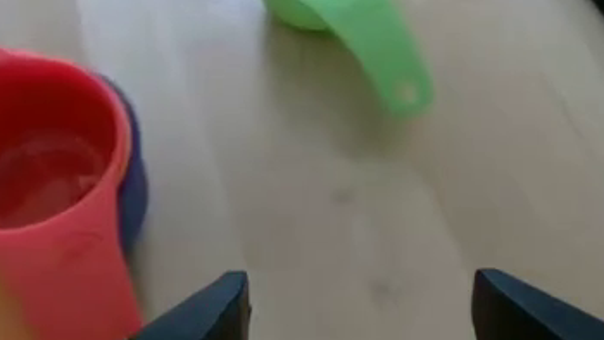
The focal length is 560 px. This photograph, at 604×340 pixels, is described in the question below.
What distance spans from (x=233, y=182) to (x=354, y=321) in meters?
0.085

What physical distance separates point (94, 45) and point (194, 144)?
0.271 ft

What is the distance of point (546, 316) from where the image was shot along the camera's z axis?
80 mm

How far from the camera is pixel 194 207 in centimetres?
25.5

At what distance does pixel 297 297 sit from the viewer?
238 millimetres

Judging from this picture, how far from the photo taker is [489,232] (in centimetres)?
26.1

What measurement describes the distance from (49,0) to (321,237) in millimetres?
202

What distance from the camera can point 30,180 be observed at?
236mm

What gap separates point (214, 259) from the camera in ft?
0.799

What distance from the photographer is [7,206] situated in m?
0.229

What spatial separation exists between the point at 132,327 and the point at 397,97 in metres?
0.161

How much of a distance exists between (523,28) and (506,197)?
0.118 m

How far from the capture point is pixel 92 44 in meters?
0.299

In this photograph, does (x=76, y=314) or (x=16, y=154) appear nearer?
(x=76, y=314)

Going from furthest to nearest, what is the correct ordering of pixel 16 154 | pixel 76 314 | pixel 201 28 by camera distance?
pixel 201 28 > pixel 16 154 > pixel 76 314

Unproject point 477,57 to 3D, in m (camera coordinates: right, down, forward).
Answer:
(0.098, -0.063, 0.316)

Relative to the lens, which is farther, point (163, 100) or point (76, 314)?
point (163, 100)

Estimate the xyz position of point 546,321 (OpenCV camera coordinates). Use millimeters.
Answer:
(35, 22, 79)

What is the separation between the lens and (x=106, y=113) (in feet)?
0.697

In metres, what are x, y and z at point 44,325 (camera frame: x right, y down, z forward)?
(-0.082, 0.050, 0.175)

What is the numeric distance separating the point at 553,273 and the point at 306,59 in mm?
164

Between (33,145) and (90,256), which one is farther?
(33,145)

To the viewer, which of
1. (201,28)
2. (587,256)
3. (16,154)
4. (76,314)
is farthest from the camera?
(201,28)
